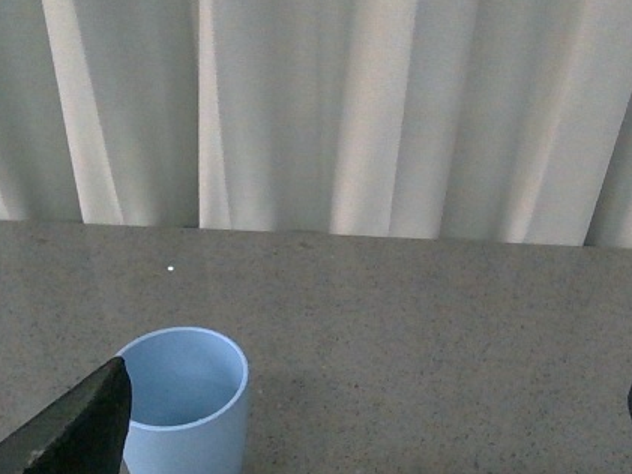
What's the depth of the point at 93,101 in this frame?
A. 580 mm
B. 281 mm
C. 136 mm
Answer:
A.
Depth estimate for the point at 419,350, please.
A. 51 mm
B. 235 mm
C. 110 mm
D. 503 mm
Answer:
D.
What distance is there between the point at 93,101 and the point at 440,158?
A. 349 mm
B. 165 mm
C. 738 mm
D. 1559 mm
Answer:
A.
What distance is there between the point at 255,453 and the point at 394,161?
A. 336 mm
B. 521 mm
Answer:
A.
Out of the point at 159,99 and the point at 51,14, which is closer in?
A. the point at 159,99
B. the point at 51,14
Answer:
B.
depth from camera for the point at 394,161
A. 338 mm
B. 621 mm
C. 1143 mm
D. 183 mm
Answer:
B.
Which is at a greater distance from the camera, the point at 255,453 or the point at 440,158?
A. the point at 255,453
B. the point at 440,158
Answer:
B.
